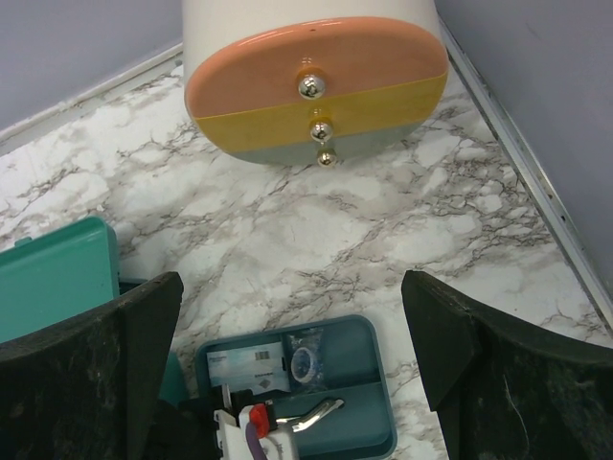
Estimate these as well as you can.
In this photo, of pixel (306, 98) and pixel (178, 103), the more distant one is pixel (178, 103).
The depth of pixel (239, 24) is 25.3 cm.
Relative to the camera, pixel (418, 29) sits at a depth of 25.7 cm.
Judging by eye, pixel (120, 97) is 54.5 cm from the camera.
The photo places pixel (352, 403) at a depth of 44.3 cm.
Pixel (267, 292) lies at roughly 47.6 cm from the camera.
